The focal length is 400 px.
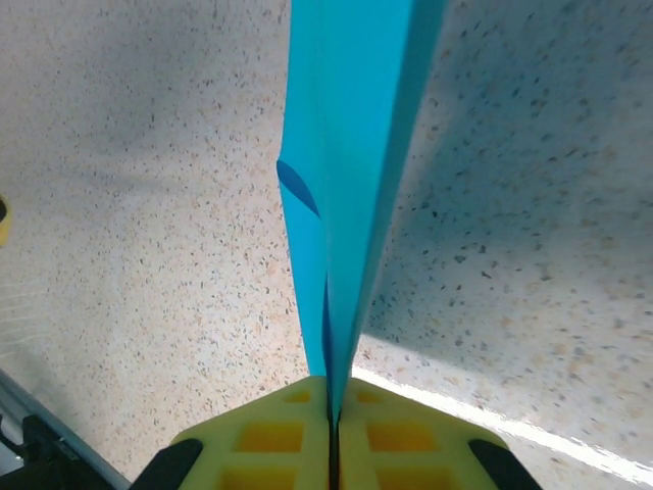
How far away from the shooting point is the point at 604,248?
0.134 metres

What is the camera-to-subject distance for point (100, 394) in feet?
1.174

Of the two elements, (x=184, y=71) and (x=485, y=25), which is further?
(x=184, y=71)

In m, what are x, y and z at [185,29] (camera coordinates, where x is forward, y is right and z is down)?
(0.254, -0.092, -0.141)

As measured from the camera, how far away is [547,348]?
146 mm

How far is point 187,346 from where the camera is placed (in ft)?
0.903

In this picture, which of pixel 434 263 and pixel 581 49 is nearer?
pixel 581 49

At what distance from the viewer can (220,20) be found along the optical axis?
23.5cm

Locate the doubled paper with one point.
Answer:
[347,153]

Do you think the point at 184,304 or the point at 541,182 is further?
the point at 184,304

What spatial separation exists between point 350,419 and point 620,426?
4.75 inches

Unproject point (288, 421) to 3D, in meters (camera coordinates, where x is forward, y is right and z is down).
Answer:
(0.069, -0.007, 0.030)

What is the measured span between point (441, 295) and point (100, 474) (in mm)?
381

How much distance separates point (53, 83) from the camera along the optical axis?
37.0cm

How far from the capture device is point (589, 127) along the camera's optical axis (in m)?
0.134

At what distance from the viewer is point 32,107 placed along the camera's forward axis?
40.2cm

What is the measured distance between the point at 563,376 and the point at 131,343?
0.302 metres

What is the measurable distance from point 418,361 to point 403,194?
74 millimetres
